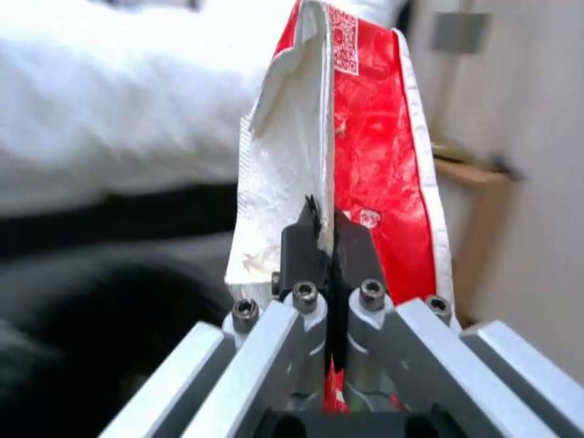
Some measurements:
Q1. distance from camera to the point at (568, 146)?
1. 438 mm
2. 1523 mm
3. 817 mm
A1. 3

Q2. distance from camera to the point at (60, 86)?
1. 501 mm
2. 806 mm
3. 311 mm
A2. 1

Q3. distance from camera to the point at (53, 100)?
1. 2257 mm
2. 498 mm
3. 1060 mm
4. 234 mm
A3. 2

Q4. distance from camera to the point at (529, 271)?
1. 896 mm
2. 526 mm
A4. 1

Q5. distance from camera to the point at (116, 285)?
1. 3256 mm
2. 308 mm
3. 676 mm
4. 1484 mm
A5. 3

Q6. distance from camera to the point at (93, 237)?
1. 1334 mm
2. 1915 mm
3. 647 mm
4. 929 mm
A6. 3

